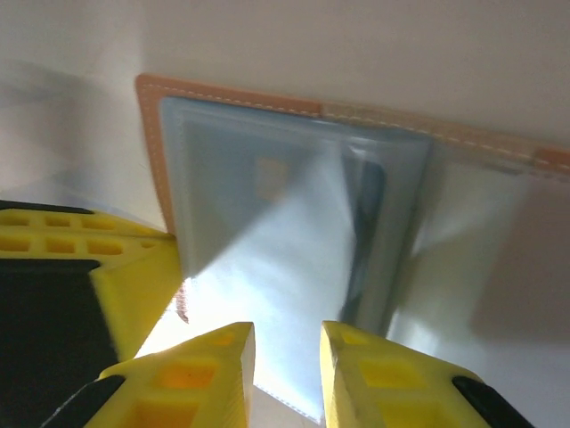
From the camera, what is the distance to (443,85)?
6.8 centimetres

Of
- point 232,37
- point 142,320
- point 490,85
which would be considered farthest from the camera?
point 142,320

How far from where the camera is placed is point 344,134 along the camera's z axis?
0.069 meters

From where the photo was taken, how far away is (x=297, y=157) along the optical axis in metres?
0.076

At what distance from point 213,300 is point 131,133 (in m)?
0.064

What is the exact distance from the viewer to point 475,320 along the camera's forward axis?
0.269 feet

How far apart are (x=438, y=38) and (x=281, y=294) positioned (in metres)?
0.070

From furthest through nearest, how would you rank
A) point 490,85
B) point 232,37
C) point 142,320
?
point 142,320
point 232,37
point 490,85

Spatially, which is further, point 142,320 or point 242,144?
point 142,320

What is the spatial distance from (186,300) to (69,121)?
0.084 meters

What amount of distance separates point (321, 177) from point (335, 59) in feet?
0.086

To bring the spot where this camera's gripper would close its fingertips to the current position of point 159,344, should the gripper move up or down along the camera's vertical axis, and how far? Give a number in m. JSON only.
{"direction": "down", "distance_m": 0.031}

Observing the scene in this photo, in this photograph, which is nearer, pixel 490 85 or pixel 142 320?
pixel 490 85

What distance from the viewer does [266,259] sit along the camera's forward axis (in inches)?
3.71

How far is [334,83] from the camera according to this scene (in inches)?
3.08

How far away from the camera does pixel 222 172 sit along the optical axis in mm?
90

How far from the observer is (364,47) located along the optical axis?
72mm

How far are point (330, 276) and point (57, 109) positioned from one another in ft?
0.419

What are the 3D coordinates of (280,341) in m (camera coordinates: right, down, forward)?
(-0.001, 0.039, 0.108)

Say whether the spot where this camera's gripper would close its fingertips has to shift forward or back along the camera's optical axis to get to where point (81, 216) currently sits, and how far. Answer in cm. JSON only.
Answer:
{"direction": "forward", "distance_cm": 3.1}

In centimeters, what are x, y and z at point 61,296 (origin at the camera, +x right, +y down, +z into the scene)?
(-5.8, 2.2, 9.1)

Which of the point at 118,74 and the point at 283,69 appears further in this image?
the point at 118,74

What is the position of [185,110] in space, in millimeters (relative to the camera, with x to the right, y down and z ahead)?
(-25, -26, 89)

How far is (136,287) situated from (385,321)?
0.074 m

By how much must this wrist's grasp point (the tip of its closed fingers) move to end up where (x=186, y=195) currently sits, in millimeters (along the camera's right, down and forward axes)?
(-29, -39, 8)

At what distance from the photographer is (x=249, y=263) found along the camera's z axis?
99mm

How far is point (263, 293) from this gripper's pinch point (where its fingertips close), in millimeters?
15
